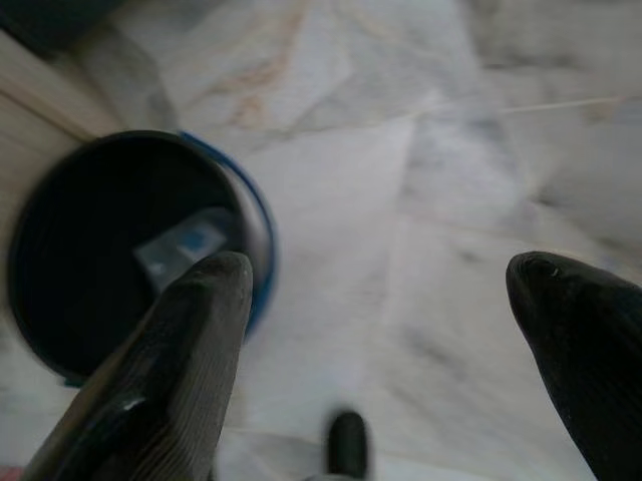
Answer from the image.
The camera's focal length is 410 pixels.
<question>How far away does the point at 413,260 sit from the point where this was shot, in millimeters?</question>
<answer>I'd say 688 millimeters.</answer>
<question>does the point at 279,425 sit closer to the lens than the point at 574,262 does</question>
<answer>No.</answer>
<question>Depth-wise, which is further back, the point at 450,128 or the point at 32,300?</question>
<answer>The point at 450,128 is more distant.</answer>
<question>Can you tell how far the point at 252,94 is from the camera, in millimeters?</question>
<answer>Close to 797 millimeters.</answer>
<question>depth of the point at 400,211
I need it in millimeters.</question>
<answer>Depth: 703 millimeters.</answer>
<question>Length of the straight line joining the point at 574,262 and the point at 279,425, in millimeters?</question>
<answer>Best guess: 668 millimeters.</answer>
